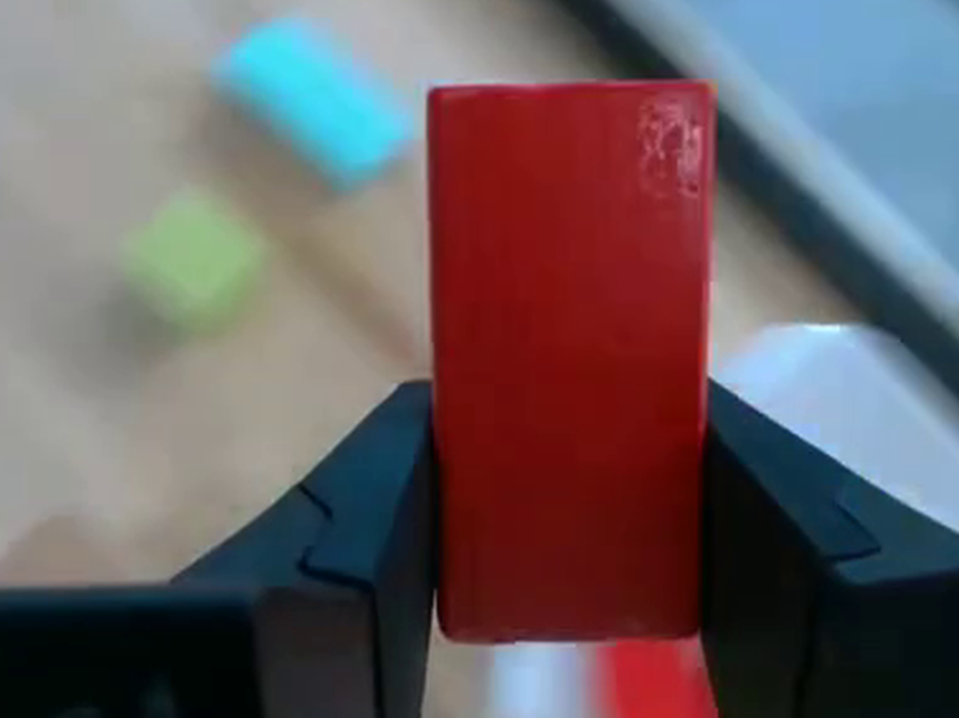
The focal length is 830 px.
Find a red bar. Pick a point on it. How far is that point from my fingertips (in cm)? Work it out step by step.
Where the fingertips would meet: pixel (550, 412), depth ≈ 10.9 cm
Red bar: pixel (569, 346), depth ≈ 8.7 cm
Ahead = object depth - fingertip depth = 8.7 - 10.9 = -2.2 cm
Right of the fingertips ≈ 0.0 cm
Down from the fingertips ≈ -1.1 cm
Total distance = sqrt(ahead^2 + right^2 + down^2) = sqrt((-2.2)^2 + 0.0^2 + (-1.1)^2) = 2.5 cm
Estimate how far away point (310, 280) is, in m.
0.286
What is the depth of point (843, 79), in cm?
149.6
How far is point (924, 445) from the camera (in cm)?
25.9
